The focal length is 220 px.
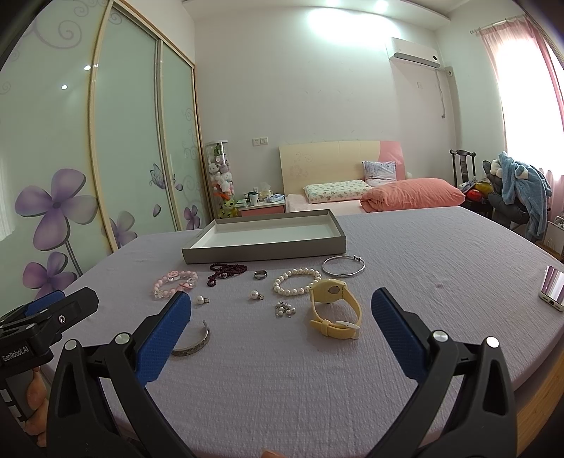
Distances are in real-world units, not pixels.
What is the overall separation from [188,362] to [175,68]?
2.378m

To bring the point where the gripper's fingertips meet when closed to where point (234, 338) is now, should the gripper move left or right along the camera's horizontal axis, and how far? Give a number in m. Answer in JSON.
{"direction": "left", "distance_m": 0.056}

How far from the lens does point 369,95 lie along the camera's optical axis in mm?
2099

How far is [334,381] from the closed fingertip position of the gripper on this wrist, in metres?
0.118

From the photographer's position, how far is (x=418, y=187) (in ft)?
4.079

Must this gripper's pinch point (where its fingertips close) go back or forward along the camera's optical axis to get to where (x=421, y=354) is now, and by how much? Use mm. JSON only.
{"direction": "back", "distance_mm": 73}

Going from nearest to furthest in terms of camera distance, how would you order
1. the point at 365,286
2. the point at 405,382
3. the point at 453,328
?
the point at 405,382, the point at 453,328, the point at 365,286

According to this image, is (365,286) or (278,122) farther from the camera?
(278,122)

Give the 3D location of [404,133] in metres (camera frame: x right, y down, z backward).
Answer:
(1.540, -1.200, -2.225)

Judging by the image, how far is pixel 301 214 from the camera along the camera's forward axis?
0.586 metres

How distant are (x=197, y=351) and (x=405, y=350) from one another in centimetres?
22.2

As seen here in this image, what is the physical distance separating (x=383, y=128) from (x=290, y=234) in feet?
7.933

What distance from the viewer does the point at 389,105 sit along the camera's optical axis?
212.4cm

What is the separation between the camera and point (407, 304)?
23.8cm

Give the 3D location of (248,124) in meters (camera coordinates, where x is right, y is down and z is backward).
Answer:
(-0.378, -1.174, -2.239)

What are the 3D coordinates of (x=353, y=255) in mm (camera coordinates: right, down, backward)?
(132, 49, -384)

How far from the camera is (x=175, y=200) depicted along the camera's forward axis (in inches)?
64.06

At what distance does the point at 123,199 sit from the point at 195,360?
1226 mm

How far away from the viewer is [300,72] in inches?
80.11

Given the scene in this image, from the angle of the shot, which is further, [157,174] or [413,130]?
[413,130]

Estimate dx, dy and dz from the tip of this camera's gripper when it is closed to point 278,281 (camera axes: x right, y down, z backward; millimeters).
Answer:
(-7, 46, -205)

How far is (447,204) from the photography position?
116.7 centimetres

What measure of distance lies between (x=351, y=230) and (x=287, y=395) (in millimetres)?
414

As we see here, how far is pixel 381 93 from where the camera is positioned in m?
2.080

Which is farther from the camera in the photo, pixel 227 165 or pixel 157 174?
pixel 227 165

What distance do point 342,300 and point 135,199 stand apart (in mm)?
1371

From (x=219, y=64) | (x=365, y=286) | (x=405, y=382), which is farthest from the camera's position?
(x=219, y=64)
